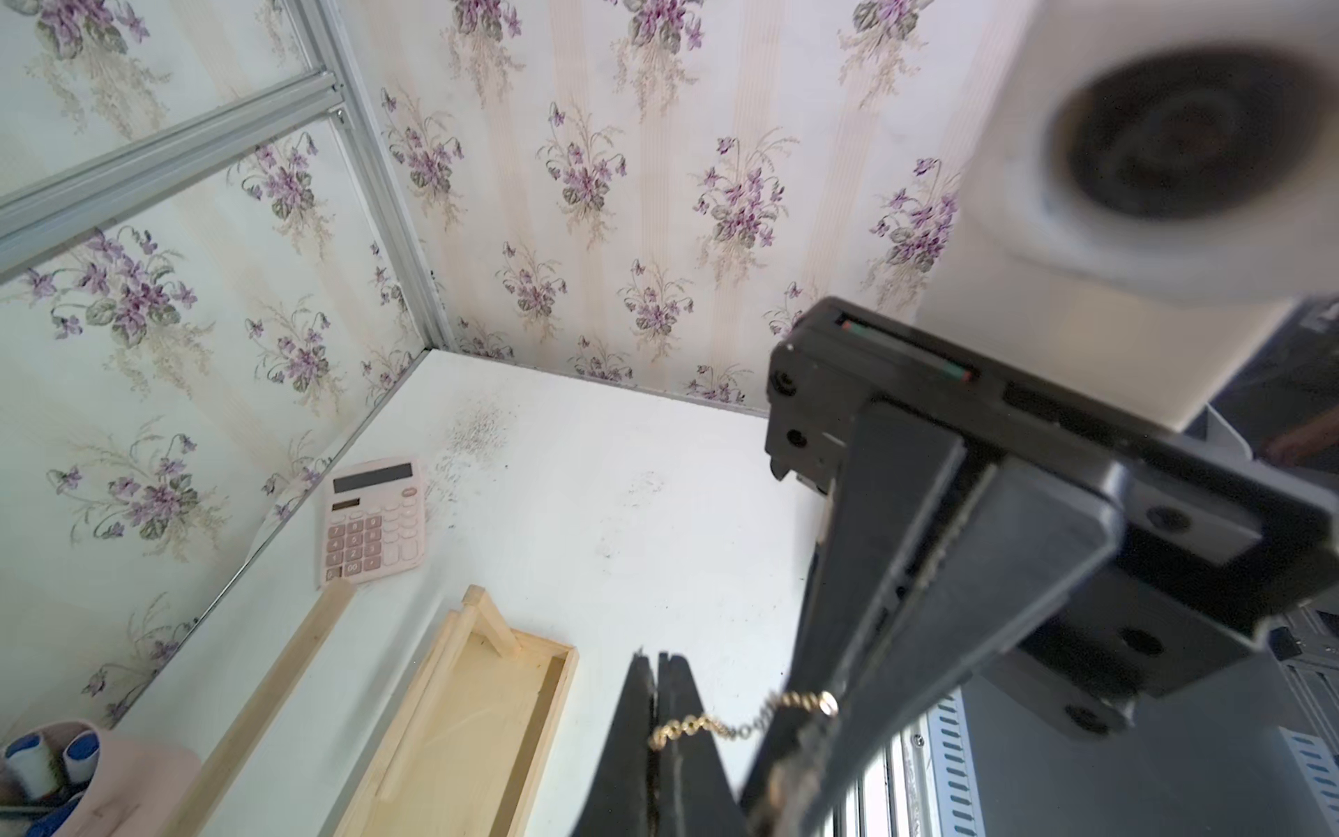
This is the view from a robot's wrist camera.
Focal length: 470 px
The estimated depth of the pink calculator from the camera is 62 centimetres.
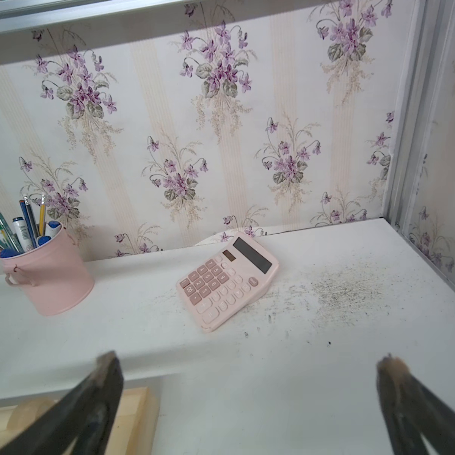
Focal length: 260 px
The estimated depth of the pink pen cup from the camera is 40 centimetres.
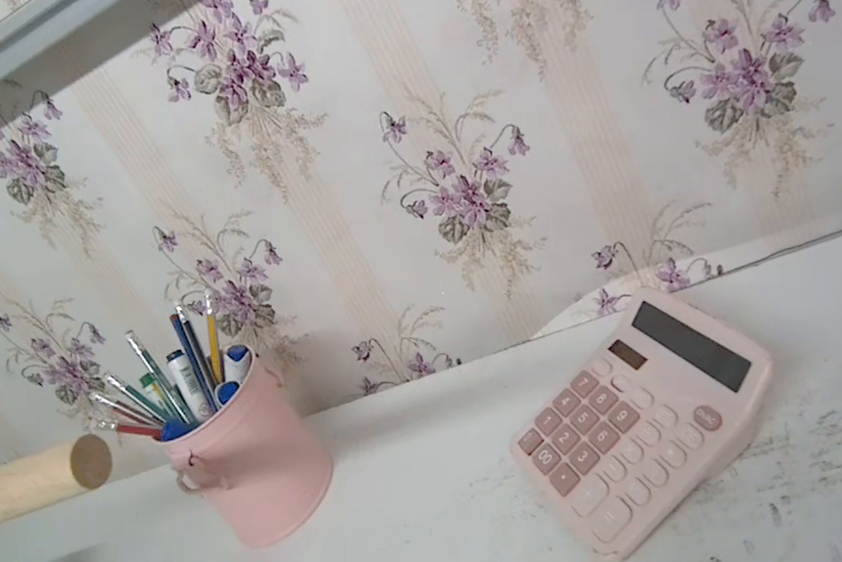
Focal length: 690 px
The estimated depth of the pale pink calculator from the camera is 42 centimetres.
